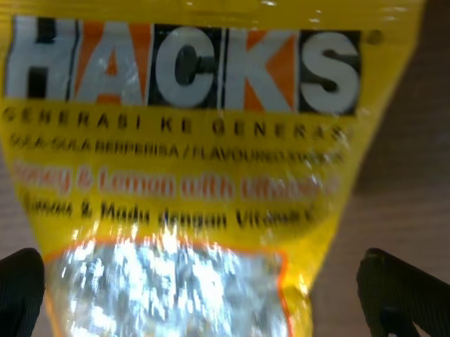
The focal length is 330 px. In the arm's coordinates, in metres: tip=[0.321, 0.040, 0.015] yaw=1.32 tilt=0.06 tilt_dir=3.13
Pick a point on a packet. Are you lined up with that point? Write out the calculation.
Packet: pixel (186, 94)
Going straight down, the gripper lands at: (198, 274)
Error right in the image ≈ -0.003 m
Error up in the image ≈ 0.053 m
Image right, in the arm's axes = (cos(yaw), sin(yaw)) = (cos(1.32), sin(1.32)) = (0.248, 0.969)
Image up, in the arm's axes = (-sin(yaw), cos(yaw)) = (-0.969, 0.248)
Move = error right * image right + error up * image up = -0.003 * (0.248, 0.969) + 0.053 * (-0.969, 0.248) = (-0.052, 0.010) m
Goal = tip + move = (0.321, 0.040) + (-0.052, 0.010) = (0.269, 0.050) m
Distance to move = sqrt((-0.052)^2 + 0.010^2) = 0.053 m
Lined up (within 0.02 m)? 0.053 >= 0.02, so no
